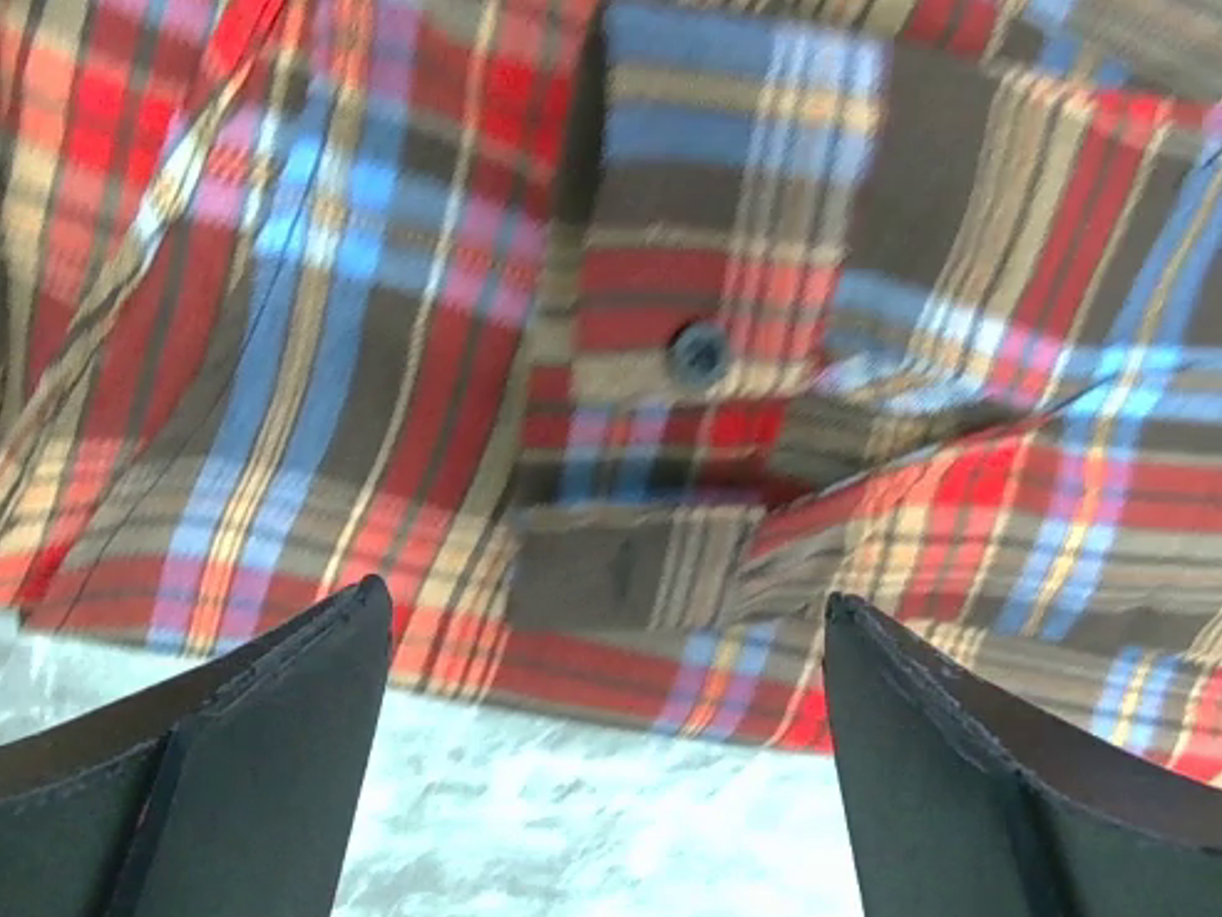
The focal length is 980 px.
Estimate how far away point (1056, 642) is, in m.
0.251
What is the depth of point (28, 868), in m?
0.064
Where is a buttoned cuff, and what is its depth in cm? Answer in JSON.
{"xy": [696, 351], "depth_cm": 18.6}
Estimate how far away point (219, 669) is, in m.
0.106
